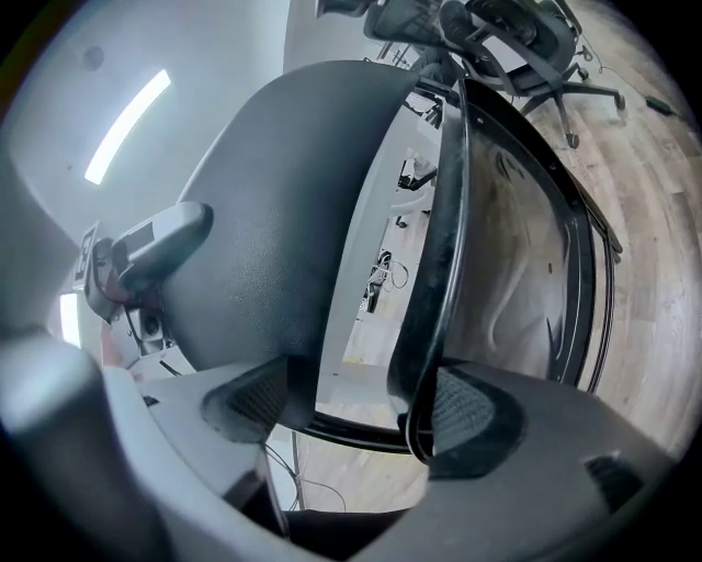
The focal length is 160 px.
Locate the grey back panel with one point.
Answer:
(285,220)

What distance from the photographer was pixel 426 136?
28.3cm
